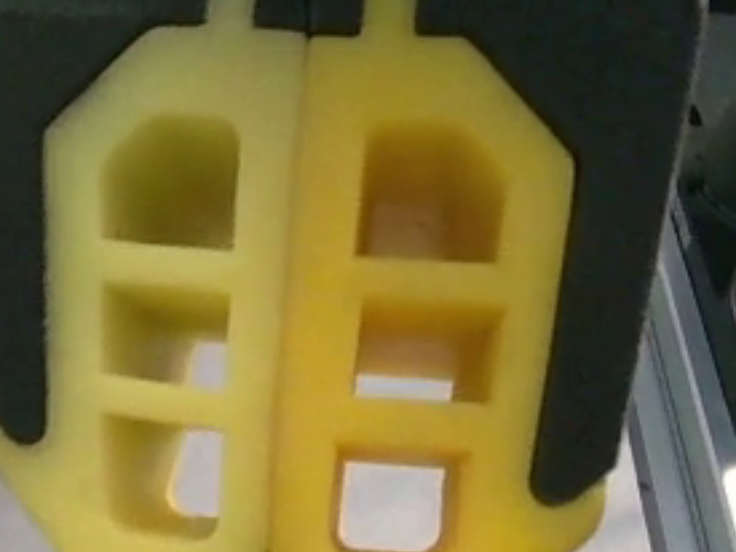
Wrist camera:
What's the depth of the spot at (731, 159) in this frame in centimeters?
Answer: 40.5
Give an estimate of the distance between the spot at (584, 325) and the spot at (65, 188). Give it in centimeters.
Answer: 4.0
Checking: how far is the spot at (584, 325) from my camera right now in centimeters?
Answer: 8.0
